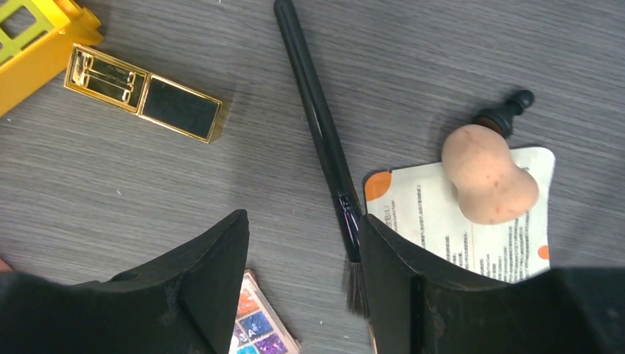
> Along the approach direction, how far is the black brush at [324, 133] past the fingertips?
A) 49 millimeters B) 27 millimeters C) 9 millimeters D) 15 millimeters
A
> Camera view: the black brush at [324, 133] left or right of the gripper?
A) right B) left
A
